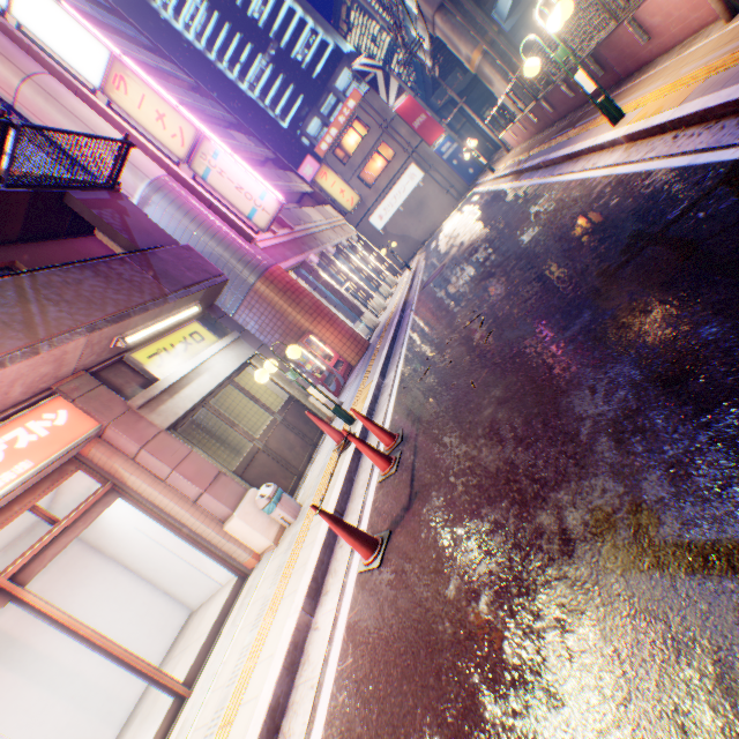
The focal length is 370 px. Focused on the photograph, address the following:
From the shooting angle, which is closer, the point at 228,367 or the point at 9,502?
the point at 9,502

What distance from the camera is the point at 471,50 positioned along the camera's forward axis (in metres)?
19.8

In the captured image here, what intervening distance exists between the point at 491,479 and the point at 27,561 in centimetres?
558

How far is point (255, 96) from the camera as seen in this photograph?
186 feet

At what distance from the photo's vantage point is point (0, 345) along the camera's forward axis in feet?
14.5

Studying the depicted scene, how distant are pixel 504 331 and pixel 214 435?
28.5ft

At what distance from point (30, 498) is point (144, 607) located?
12.1ft

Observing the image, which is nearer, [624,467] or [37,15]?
[624,467]

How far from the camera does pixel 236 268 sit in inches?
499

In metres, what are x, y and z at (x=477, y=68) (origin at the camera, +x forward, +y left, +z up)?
(21.17, -6.19, 17.24)

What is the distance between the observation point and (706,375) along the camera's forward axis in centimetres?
215

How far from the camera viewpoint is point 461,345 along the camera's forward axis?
239 inches

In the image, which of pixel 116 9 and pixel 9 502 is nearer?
pixel 9 502

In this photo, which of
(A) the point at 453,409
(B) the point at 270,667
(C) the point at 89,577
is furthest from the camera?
(C) the point at 89,577

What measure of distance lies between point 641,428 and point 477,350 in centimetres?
316

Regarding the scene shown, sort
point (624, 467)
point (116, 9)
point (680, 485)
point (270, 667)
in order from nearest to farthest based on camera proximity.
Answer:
point (680, 485) < point (624, 467) < point (270, 667) < point (116, 9)

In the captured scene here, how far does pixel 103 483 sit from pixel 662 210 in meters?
8.11

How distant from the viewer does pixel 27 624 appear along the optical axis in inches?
240

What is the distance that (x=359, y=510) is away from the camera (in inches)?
191

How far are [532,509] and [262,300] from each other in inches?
473

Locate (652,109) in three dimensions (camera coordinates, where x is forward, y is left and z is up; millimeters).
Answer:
(5621, -4312, 3961)

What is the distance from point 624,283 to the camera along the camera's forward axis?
11.4ft

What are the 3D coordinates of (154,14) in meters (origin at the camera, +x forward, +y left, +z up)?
(54.50, 31.76, 52.37)
